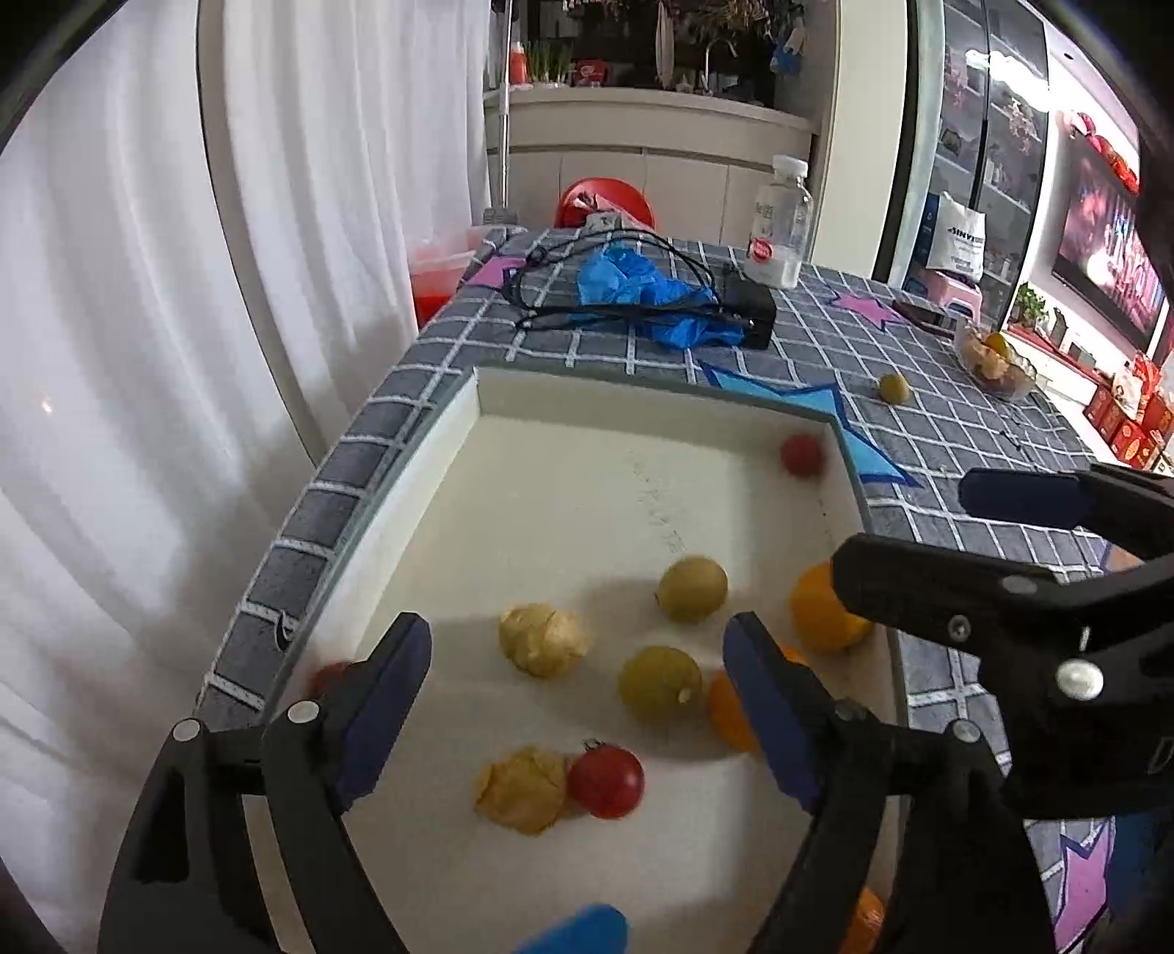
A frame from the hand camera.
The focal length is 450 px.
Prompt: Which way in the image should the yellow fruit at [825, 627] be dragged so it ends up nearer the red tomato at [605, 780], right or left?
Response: left

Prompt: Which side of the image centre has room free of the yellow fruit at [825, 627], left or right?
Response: left

